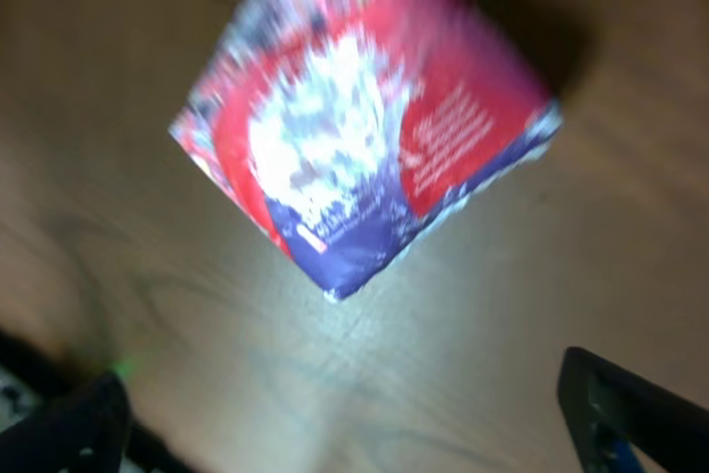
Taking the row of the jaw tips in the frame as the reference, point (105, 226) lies above it.
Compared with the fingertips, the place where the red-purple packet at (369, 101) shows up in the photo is higher.
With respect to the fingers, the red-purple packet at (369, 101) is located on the right.
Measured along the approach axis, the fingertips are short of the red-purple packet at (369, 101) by 10.3 centimeters.
